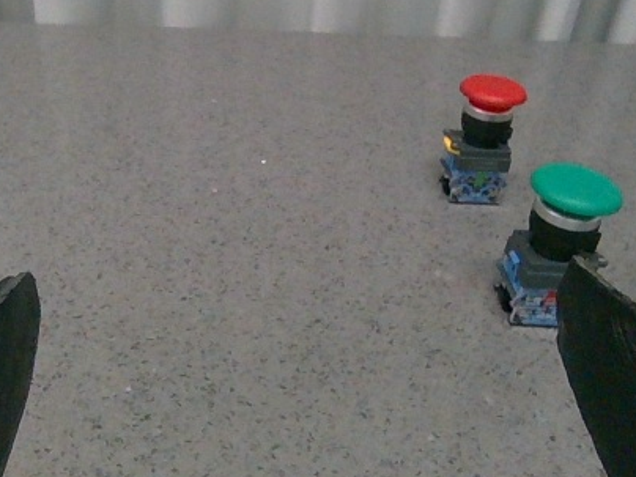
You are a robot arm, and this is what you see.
Prompt: Report the distance the green button lies ahead of the fingertips along the gripper's heading. [m] Digits only.
Response: 0.150

Prompt: Left/right offset of the green button with respect to the end effector? [m] Digits only. Use signs: + is left.
Response: -0.141

